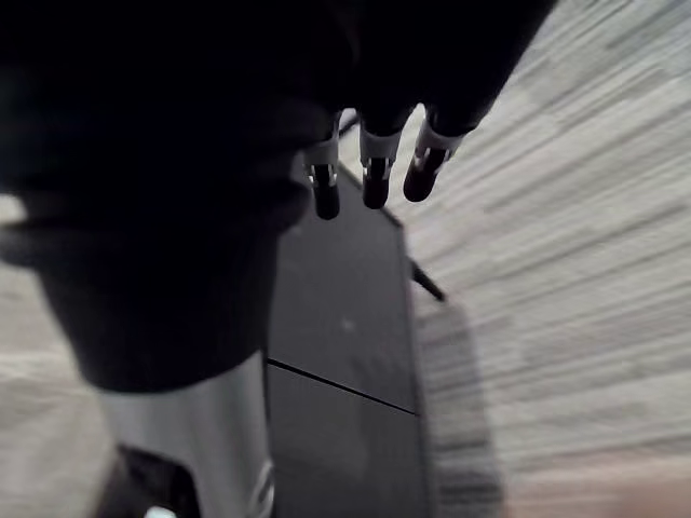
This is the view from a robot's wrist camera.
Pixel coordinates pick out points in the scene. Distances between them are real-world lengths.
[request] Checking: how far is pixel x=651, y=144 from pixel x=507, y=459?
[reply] Somewhere around 0.676 m.
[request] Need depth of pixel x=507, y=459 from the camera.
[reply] Approximately 0.590 m.
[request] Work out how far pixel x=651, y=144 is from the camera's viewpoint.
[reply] Estimated at 0.641 m.
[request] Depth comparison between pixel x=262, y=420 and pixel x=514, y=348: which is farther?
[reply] Pixel x=514, y=348 is further away.
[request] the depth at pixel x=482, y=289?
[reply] It's about 0.761 m away.
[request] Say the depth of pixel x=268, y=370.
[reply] Its depth is about 0.332 m.
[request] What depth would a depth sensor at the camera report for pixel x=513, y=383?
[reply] Roughly 0.640 m.
